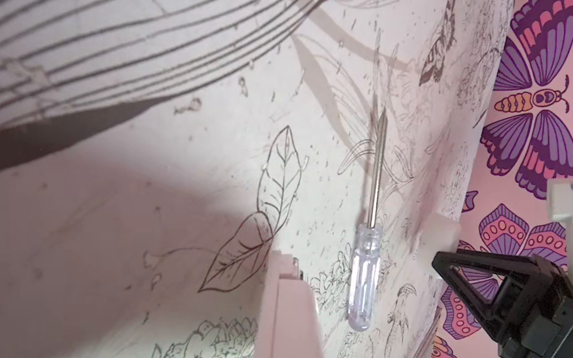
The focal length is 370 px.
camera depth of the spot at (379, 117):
23 centimeters
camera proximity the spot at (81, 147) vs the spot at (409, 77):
the spot at (81, 147)
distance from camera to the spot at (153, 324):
11 centimeters
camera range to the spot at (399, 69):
24 centimeters
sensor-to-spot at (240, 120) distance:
12 centimeters
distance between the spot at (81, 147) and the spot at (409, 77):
22 centimeters
